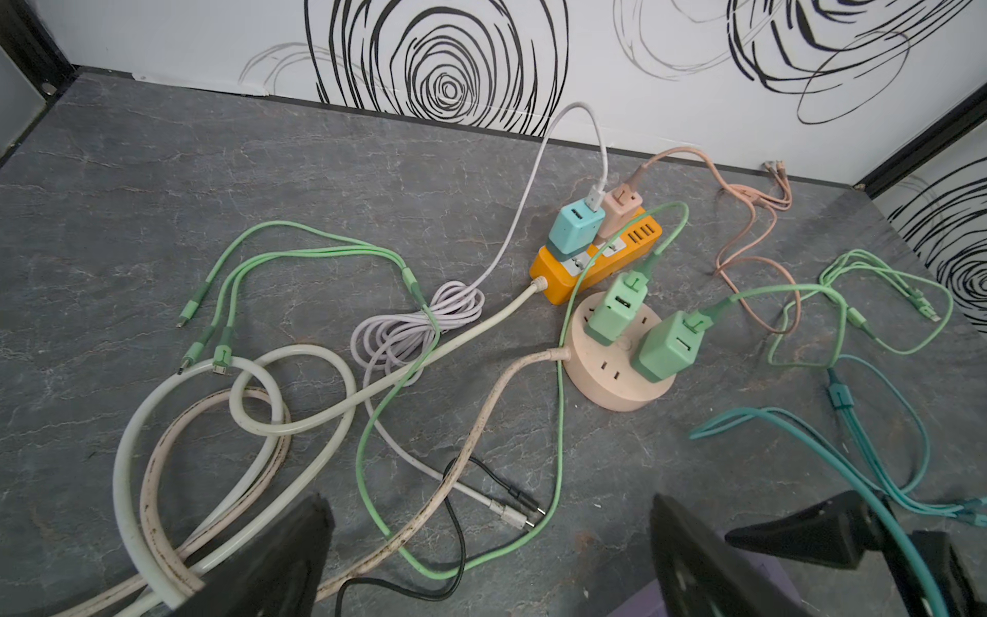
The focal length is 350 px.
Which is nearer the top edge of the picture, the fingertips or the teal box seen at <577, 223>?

the teal box seen at <577, 223>

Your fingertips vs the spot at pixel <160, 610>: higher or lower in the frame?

higher

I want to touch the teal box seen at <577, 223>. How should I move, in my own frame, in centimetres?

8 cm right, 2 cm up, 23 cm forward

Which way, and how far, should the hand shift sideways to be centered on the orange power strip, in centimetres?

16 cm right

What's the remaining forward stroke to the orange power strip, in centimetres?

30 cm

